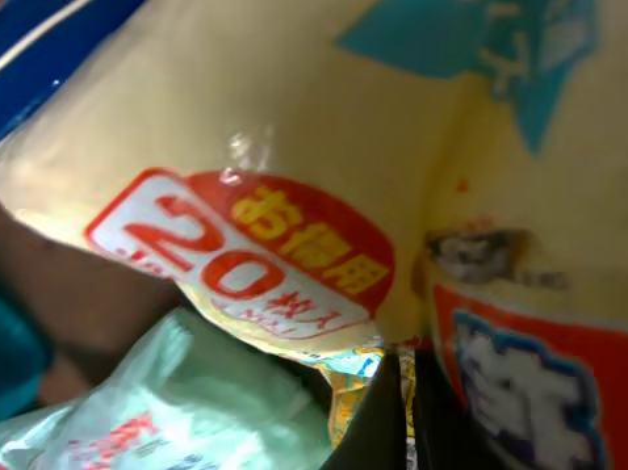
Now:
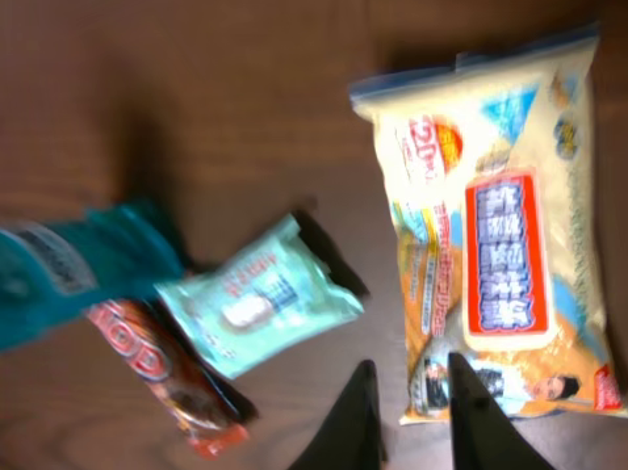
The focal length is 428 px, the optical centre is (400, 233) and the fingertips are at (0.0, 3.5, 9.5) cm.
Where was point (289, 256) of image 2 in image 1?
[183, 410]
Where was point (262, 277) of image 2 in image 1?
[137, 458]
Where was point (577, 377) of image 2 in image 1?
out of view
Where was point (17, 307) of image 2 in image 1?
out of view
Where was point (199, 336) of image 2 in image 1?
out of view
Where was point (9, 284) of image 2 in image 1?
out of view
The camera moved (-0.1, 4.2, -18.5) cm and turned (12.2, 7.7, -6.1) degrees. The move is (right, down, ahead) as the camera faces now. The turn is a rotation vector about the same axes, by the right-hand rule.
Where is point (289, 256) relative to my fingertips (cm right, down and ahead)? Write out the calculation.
In image 1: (183, 410)
Lens distortion: small
With the camera's turn undone = (183, 410) rotated by (-12.2, -7.7, 6.1) degrees = (43, 518)
Parallax in y = 518 − 256 = 262 px
Pixels from centre = 518 − 233 = 285 px
Depth = (focal length × move down − pixels from centre × move ahead) / parallax = (428 × 4.2 − 285 × (-18.5)) / 262 = (1797.6 − (-5272.5)) / 262 = 7070.1 / 262 = 27.0 cm
Right of the camera = (x − centre x) × depth / focal length = (289 − 400) × 27.0 / 428 = -7.0 cm
Down from the camera = (y − centre y) × depth / focal length = (256 − 233) × 27.0 / 428 = 1.5 cm
Offset = (right, down, depth) − fingertips = (-7.0, 1.5, 27.0) − (0.0, 3.5, 9.5) = (-7.0, -2.0, 17.5) cm
Would the fingertips close on that exact spot? no
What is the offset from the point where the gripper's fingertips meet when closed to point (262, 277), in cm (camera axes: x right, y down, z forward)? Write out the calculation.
In image 1: (137, 458)
Lens distortion: small
With the camera's turn undone = (137, 458) rotated by (-12.2, -7.7, 6.1) degrees = (-38, 585)
Parallax in y = 585 − 277 = 308 px
Pixels from centre = 585 − 233 = 352 px
Depth = (focal length × move down − pixels from centre × move ahead) / parallax = (428 × 4.2 − 352 × (-18.5)) / 308 = (1797.6 − (-6512)) / 308 = 8309.6 / 308 = 27.0 cm
Right of the camera = (x − centre x) × depth / focal length = (262 − 400) × 27.0 / 428 = -8.7 cm
Down from the camera = (y − centre y) × depth / focal length = (277 − 233) × 27.0 / 428 = 2.8 cm
Offset = (right, down, depth) − fingertips = (-8.7, 2.8, 27.0) − (0.0, 3.5, 9.5) = (-8.7, -0.7, 17.5) cm
Would the fingertips close on that exact spot? no
